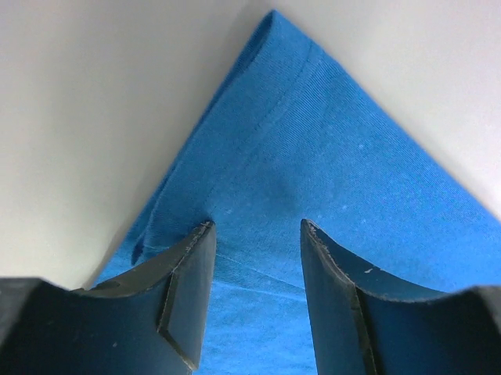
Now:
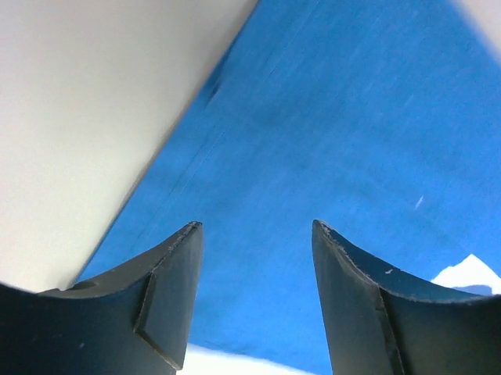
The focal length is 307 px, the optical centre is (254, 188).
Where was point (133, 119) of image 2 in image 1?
hidden
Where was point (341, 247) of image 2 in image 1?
on the gripper
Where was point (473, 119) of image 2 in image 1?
[427, 230]
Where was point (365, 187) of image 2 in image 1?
hidden
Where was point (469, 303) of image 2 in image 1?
on the gripper
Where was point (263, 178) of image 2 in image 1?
[207, 315]
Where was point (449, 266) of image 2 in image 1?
hidden
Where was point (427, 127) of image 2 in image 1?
[382, 244]
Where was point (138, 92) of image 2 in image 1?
[39, 255]
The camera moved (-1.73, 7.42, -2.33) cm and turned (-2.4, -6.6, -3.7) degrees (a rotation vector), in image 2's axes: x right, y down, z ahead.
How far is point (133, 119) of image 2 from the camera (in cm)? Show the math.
In image 1: hidden, so can't triangulate
Depth ≈ 18.1 cm
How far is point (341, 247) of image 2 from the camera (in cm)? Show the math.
In image 1: it moves with the camera, so can't triangulate
Depth ≈ 10.6 cm
